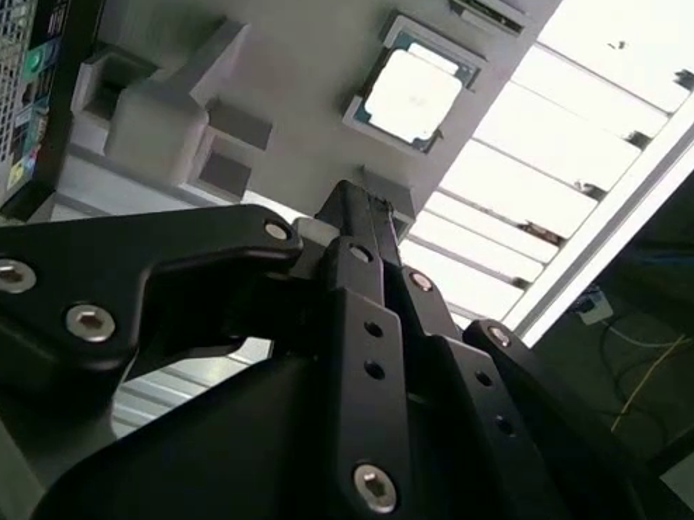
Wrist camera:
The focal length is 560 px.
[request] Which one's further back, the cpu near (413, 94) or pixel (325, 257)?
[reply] The cpu near (413, 94)
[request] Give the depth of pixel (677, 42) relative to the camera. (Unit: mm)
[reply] 310 millimeters
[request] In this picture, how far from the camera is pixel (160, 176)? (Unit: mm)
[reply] 192 millimeters
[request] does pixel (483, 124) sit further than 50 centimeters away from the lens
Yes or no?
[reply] No
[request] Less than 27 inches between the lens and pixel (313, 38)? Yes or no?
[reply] Yes
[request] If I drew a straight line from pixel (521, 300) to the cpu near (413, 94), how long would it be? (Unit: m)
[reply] 0.182 meters
